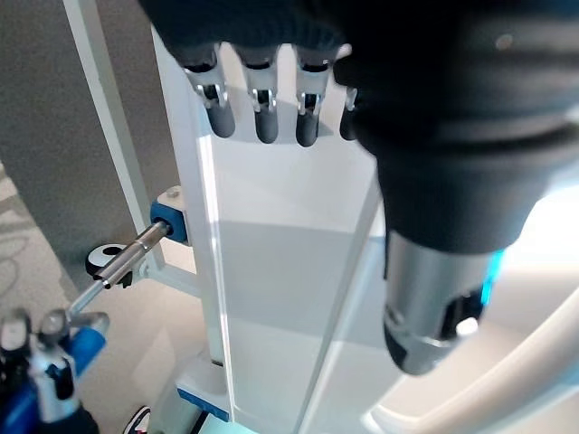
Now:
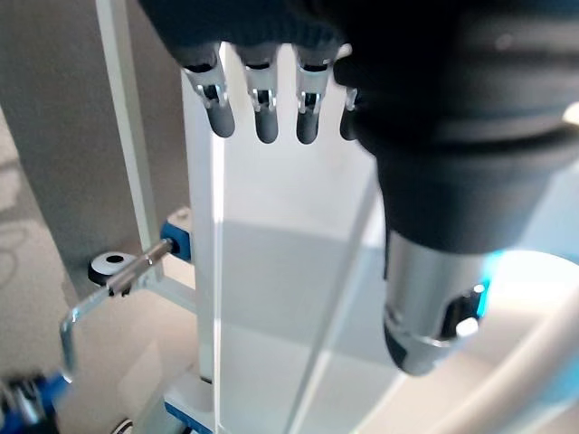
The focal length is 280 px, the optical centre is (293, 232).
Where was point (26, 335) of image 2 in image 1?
hidden
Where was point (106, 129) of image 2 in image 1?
[84, 114]
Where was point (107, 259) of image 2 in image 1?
[103, 251]
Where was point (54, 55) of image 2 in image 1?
[20, 36]
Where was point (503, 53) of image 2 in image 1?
on the gripper
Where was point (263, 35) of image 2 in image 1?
on the gripper
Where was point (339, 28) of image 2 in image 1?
on the gripper
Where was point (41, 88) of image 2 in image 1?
[9, 73]
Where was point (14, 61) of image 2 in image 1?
out of view
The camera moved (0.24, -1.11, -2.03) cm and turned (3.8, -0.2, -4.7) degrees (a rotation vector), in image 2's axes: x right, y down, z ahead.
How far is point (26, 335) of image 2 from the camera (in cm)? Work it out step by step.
Match in image 1: hidden, so can't triangulate
Estimated depth ≈ 56.6 cm
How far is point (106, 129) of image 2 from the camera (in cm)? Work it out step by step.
Match in image 1: (84, 114)
Lens distortion: small
Without the rotation = (84, 114) rotated by (-3.8, 0.2, 4.7) degrees = (100, 120)
Parallax in y = 120 - 129 = -9 px, too small to triangulate
Estimated depth ≈ 56.5 cm
